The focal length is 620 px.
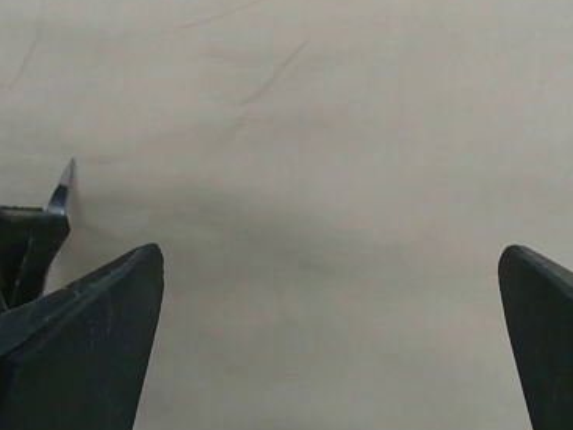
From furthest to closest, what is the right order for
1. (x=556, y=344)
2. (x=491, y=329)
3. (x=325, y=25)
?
1. (x=325, y=25)
2. (x=491, y=329)
3. (x=556, y=344)

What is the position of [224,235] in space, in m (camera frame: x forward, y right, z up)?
(0.334, -0.033, -0.011)

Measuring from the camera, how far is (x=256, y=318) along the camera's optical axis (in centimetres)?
32.8

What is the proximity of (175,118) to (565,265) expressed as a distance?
223mm

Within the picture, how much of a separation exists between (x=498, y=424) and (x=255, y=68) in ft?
0.744

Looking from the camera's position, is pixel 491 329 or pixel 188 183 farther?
pixel 188 183

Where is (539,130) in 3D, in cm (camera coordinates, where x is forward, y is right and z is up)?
(31.5, 13.4, 4.5)

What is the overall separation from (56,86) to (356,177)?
0.176m

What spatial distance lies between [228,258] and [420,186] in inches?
4.29

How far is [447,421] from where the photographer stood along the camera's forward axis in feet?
1.020

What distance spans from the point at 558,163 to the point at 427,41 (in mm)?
96

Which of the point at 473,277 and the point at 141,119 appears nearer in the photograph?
the point at 473,277

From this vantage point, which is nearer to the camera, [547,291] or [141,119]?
[547,291]

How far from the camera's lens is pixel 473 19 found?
1.063 feet

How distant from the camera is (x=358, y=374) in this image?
31.9 centimetres

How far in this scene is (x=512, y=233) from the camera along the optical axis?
0.313 metres

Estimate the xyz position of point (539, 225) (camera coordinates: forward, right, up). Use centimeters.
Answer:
(31.1, 13.2, -0.6)

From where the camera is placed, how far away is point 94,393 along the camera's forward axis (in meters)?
0.112

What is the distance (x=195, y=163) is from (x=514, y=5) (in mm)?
194

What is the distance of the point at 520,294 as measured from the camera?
0.130 metres

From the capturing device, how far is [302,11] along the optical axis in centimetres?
33.7

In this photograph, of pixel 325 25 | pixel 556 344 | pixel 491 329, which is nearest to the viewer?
pixel 556 344

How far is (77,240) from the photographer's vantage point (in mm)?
345
